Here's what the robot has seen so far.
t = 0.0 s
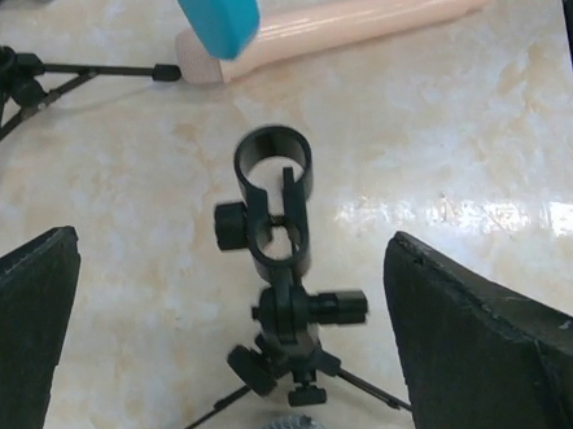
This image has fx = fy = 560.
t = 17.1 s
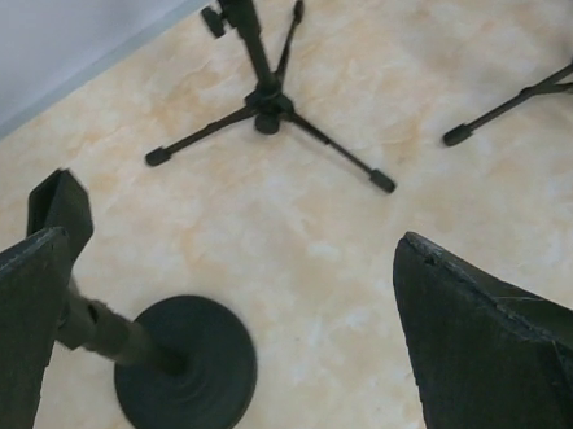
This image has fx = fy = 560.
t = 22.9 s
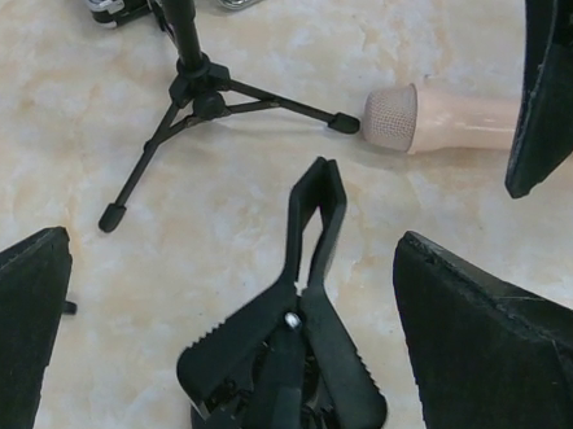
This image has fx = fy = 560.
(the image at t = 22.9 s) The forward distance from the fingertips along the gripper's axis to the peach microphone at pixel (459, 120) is 19 centimeters.
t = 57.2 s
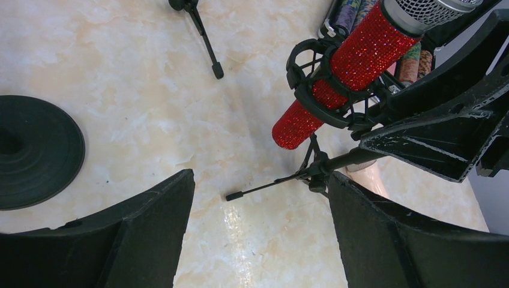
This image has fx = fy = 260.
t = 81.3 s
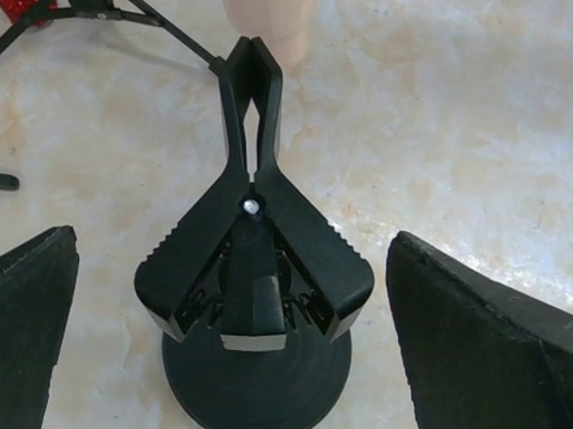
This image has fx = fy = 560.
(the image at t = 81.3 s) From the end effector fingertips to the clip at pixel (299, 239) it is 3 centimeters.
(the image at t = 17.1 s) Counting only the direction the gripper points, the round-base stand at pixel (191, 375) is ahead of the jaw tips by 7 centimeters.
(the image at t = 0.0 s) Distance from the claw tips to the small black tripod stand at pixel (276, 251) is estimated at 5 centimeters.
